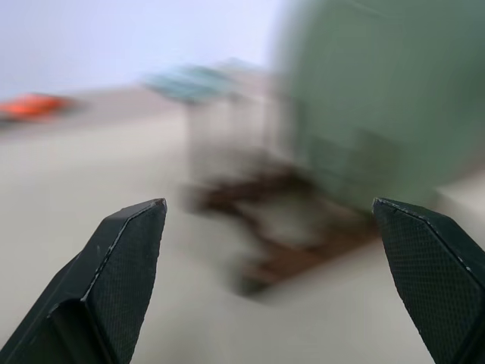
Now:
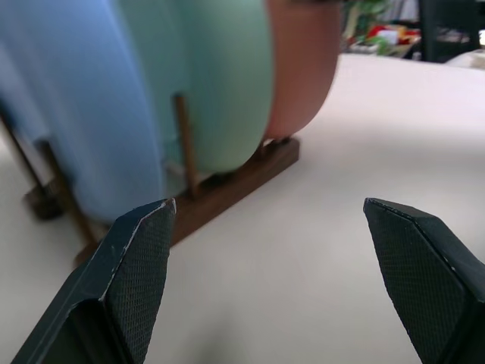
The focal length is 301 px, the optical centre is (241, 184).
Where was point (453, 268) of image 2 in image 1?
on the gripper
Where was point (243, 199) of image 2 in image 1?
hidden
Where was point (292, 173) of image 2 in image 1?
hidden
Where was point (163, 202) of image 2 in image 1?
on the gripper
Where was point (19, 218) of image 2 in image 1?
[182, 206]
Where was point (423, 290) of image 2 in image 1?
on the gripper
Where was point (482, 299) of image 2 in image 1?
on the gripper
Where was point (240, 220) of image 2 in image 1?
hidden
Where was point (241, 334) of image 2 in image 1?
out of view
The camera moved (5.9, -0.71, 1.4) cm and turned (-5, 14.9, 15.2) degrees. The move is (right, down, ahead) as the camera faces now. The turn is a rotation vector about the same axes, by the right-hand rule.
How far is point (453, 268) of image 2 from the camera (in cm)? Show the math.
Same point in image 1: it moves with the camera, so can't triangulate
Depth by eye ≈ 6.2 cm
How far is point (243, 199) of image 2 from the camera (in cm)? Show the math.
Same point in image 1: hidden, so can't triangulate
Depth by eye ≈ 23.9 cm
